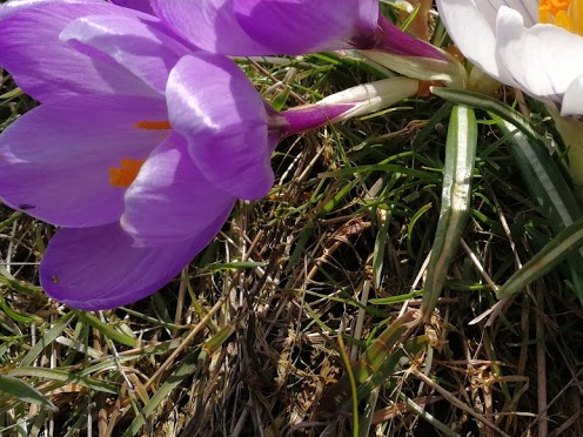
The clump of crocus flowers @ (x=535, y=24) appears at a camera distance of 24.1 centimetres.
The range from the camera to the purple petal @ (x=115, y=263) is 24.0 centimetres.
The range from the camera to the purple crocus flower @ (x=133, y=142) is 24.0 centimetres.
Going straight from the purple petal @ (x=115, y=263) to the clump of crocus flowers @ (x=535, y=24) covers 9.6 centimetres.
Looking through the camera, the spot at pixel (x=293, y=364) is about 26.7 centimetres away.
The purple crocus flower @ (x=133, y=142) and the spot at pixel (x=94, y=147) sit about 0.7 centimetres from each other.
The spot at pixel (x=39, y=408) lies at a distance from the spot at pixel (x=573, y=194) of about 12.5 centimetres.
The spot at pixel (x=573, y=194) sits 25.8 centimetres from the camera.
